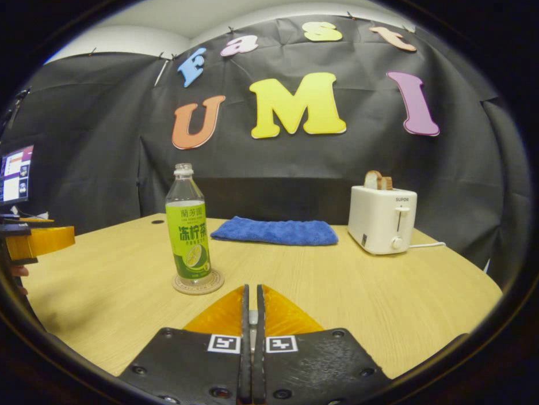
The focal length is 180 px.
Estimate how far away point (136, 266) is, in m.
0.31
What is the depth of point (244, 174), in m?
0.69
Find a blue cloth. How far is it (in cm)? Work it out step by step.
Pixel: (293, 233)
Opposite edges: (218, 228), (335, 234)
Span in pixels = sqrt((335 - 218)**2 + (234 - 228)**2) = 117 px
Physical span ~ 34.4 cm
Distance = focal length * physical span / span in pixels = 180 * 34.4 / 117 = 52.9 cm
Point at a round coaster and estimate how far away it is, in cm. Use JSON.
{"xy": [201, 289], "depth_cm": 24.8}
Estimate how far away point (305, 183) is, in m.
0.61
